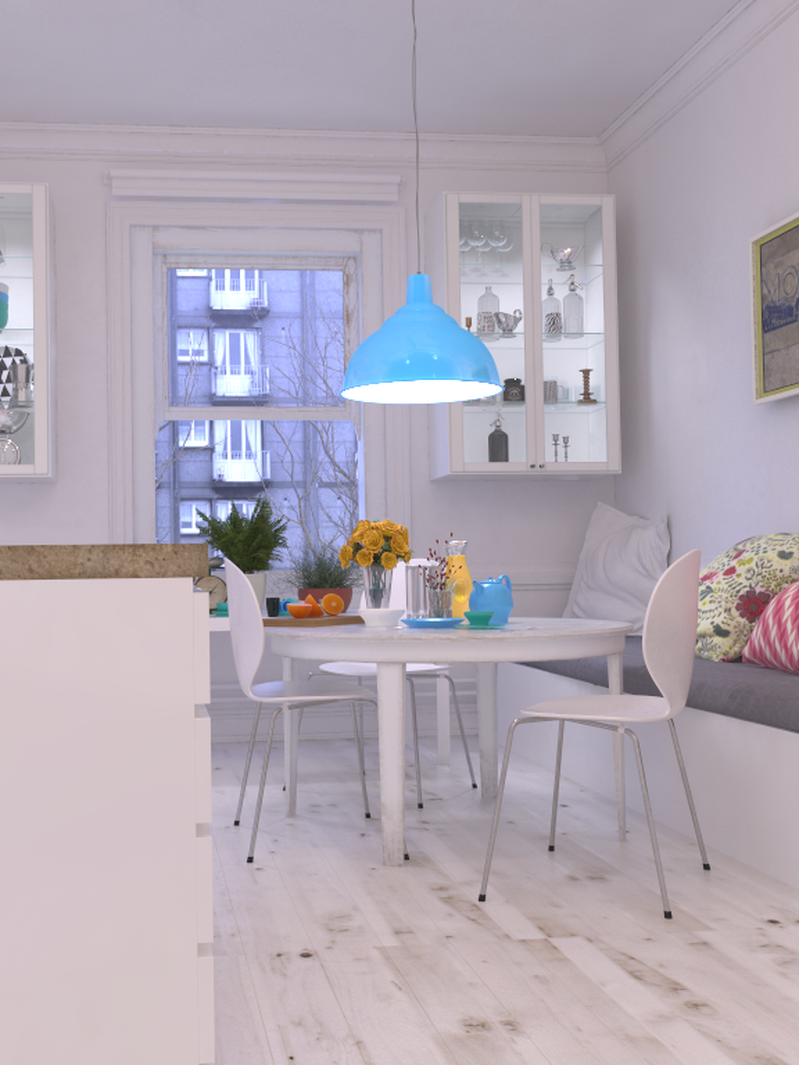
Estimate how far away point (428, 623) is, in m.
3.658
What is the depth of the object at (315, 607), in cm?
400.8
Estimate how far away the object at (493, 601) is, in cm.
389.9
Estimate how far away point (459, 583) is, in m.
4.011
